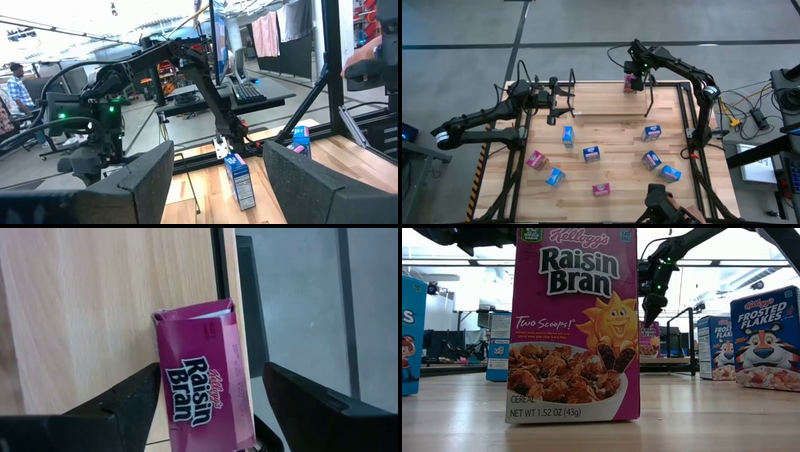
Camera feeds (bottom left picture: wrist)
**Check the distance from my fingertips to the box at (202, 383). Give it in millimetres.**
22 millimetres, roughly.

